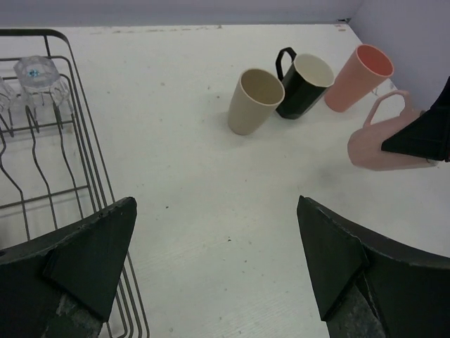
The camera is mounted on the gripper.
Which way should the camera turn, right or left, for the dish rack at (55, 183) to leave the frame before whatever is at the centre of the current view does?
Right.
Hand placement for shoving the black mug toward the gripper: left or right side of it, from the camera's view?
Right.
